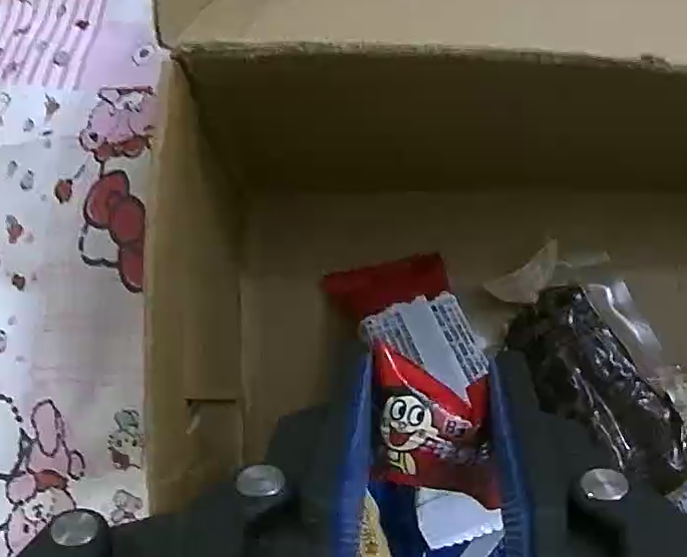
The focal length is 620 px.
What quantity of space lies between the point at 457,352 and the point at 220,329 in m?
0.077

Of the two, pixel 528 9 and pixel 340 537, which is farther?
pixel 528 9

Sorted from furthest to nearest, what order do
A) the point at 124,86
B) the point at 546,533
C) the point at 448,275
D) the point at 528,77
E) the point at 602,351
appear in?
the point at 124,86
the point at 448,275
the point at 602,351
the point at 528,77
the point at 546,533

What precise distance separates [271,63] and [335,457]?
96 mm

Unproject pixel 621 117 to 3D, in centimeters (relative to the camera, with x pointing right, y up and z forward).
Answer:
(8.3, 4.8, 16.9)

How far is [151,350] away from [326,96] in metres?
0.080

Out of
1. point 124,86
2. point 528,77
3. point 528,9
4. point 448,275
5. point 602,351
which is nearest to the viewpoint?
point 528,77

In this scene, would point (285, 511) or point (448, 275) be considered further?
point (448, 275)

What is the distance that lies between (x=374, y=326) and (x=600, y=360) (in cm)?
8.4

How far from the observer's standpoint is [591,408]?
210mm

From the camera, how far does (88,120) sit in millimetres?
301

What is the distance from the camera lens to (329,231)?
236 mm

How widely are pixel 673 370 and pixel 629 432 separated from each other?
0.118 ft

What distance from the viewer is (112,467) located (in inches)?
9.14

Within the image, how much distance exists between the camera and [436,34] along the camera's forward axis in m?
0.148

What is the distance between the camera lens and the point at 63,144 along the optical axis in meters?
0.294

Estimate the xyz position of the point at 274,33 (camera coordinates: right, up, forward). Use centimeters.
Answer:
(-1.9, 6.1, 14.7)

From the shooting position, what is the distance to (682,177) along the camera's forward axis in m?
0.220

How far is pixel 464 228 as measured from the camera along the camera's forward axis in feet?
0.774

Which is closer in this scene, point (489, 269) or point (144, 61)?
point (489, 269)

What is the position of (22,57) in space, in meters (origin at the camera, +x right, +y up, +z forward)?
(-0.200, 0.126, 0.323)

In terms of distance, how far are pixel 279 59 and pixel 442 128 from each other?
61mm

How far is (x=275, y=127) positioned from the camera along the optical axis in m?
0.178
